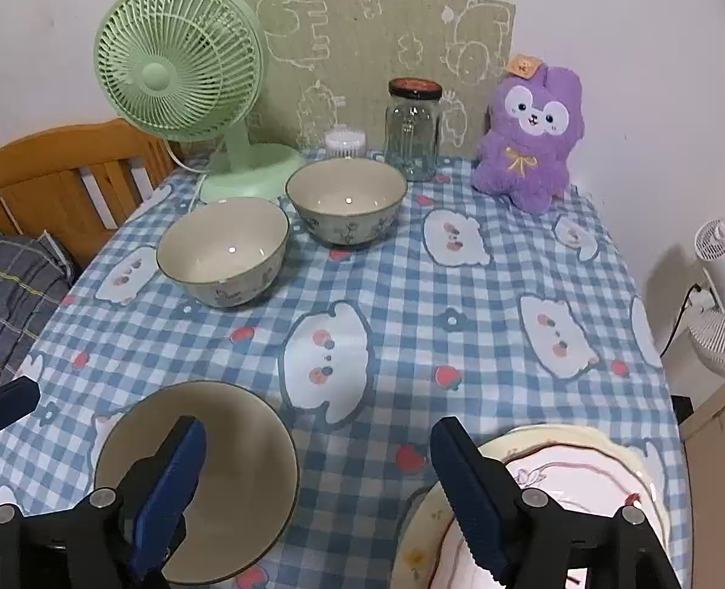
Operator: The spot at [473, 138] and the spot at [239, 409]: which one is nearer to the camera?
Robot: the spot at [239, 409]
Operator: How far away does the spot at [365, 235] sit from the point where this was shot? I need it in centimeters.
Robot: 37.1 centimetres
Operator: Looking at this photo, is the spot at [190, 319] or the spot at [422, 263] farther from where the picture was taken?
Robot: the spot at [422, 263]
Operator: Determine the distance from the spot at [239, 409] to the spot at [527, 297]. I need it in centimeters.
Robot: 29.6 centimetres
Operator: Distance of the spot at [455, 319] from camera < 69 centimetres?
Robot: yes
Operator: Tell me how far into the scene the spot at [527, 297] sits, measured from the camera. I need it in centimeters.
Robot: 36.0 centimetres
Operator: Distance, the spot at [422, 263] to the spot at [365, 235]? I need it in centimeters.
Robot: 7.2 centimetres
